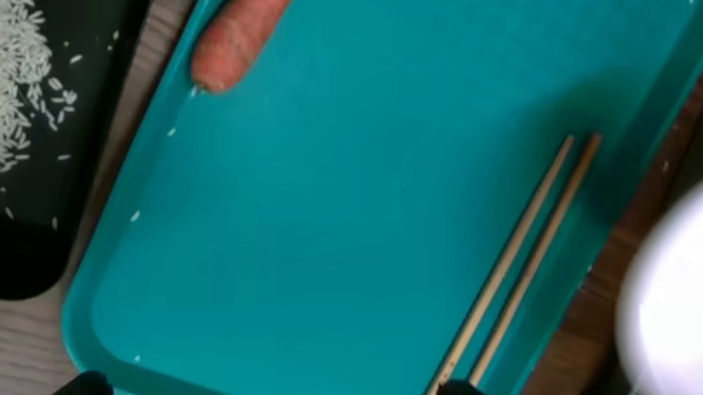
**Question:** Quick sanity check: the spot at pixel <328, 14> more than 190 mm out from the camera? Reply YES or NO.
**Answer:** YES.

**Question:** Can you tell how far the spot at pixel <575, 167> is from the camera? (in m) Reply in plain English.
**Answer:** Looking through the camera, the spot at pixel <575, 167> is about 0.396 m away.

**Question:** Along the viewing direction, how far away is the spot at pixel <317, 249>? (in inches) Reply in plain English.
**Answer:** The z-distance from the camera to the spot at pixel <317, 249> is 13.5 in.

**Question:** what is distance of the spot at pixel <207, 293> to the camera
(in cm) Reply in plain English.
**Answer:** The depth of the spot at pixel <207, 293> is 32.4 cm.

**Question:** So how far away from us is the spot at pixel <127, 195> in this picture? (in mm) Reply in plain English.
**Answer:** Relative to the camera, the spot at pixel <127, 195> sits at a depth of 292 mm.

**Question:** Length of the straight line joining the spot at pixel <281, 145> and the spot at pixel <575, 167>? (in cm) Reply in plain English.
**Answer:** Measured point to point, the spot at pixel <281, 145> and the spot at pixel <575, 167> are 20.2 cm apart.

